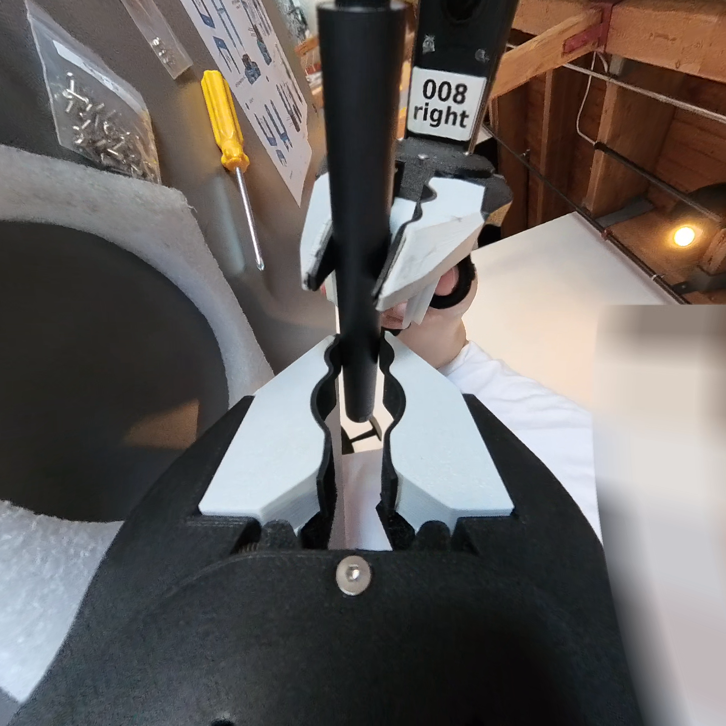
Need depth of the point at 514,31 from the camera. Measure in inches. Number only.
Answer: 136.6
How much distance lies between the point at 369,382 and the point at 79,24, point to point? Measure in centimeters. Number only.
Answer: 19.0
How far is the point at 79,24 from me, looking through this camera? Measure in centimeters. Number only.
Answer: 12.5
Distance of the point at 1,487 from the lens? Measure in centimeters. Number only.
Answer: 6.6
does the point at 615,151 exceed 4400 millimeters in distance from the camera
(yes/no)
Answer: no
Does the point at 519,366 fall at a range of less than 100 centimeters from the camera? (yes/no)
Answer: no
